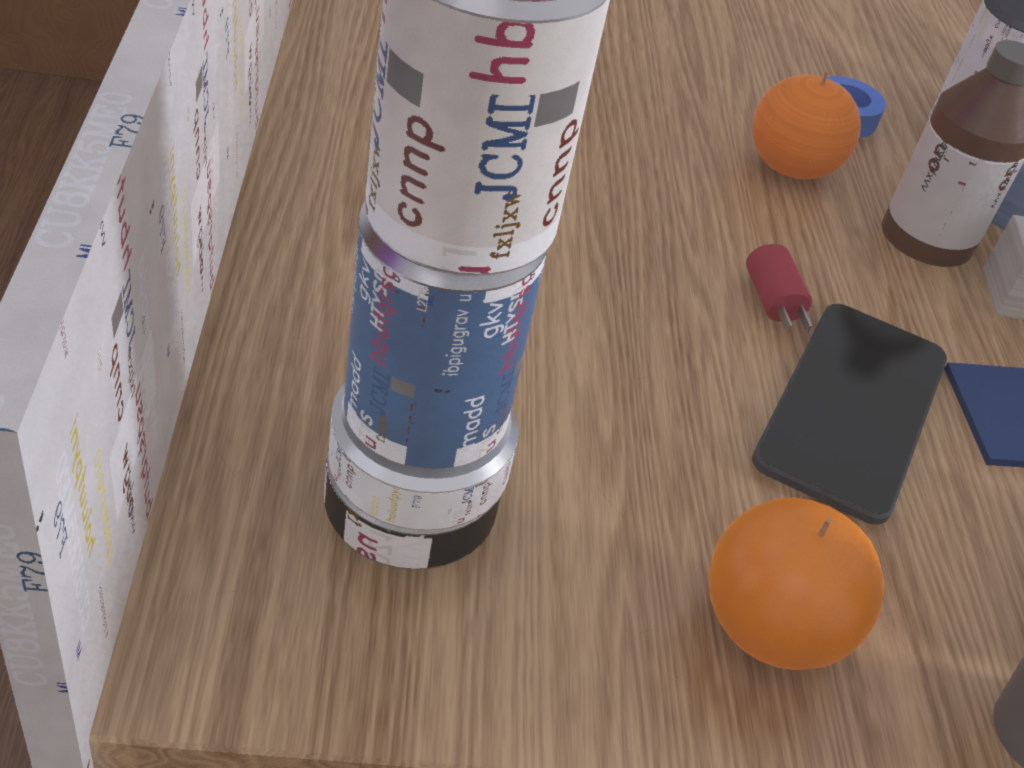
Quick one: depth of the phone at pixel (852, 413)? Roughly is fine. -> About 68 cm.
which of the can at pixel (433, 356) and the bottle at pixel (962, 164) does the camera see from farther away -> The bottle, by depth.
Depth check: is the surface at (764, 591) in front of the charger at pixel (779, 285) from the camera's point of view? True or false? -> True
The surface at (1017, 692) or the surface at (969, 71): which one is farther away from the camera? -> The surface at (969, 71) is further.
Depth comparison between the surface at (631, 303) and the surface at (457, 544): which is farther? -> The surface at (631, 303) is further.
